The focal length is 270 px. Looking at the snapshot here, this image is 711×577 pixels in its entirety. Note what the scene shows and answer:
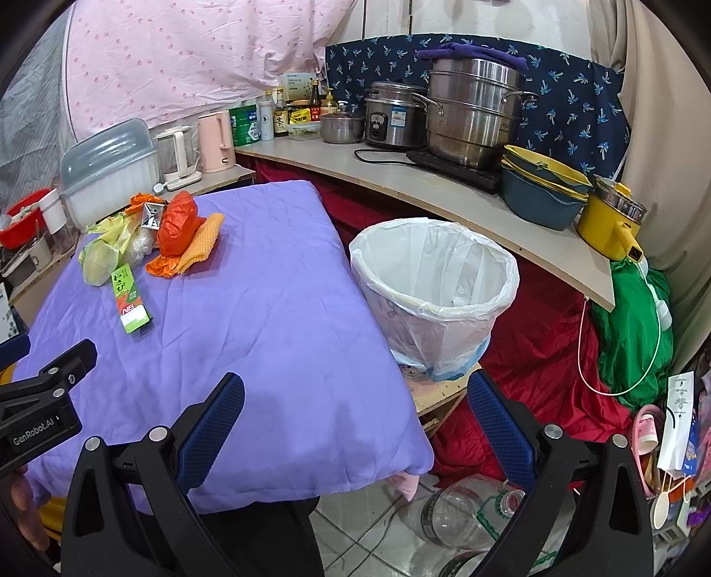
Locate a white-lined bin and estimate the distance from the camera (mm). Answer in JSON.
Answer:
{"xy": [433, 289], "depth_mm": 549}

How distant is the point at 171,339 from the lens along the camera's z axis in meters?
0.28

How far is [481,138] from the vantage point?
563mm

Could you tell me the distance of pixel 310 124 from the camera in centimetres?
98.8

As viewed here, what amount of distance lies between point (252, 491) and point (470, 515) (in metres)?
0.66

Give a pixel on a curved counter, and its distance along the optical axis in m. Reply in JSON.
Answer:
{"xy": [445, 191], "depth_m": 0.587}

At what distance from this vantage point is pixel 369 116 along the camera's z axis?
2.706 ft

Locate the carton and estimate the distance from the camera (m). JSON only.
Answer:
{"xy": [130, 300], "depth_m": 0.282}

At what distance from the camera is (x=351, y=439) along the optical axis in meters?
0.23

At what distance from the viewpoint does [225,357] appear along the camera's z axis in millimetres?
275

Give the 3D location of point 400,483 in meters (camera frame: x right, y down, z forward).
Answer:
(0.049, 0.213, 0.262)

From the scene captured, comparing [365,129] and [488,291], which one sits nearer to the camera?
[488,291]

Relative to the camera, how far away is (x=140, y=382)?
0.758 feet

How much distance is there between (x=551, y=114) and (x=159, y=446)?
1.15 meters

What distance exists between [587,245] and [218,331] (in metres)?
0.76

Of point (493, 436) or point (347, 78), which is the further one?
point (347, 78)

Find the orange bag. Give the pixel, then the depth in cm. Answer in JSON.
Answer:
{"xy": [177, 224], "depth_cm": 33.8}

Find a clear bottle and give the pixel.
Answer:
(462, 511)

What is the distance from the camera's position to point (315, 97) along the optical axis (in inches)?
42.52

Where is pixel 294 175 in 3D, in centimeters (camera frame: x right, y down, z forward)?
(-20.4, -40.0, 81.9)

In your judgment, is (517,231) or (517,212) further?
(517,212)

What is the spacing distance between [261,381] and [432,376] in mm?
260
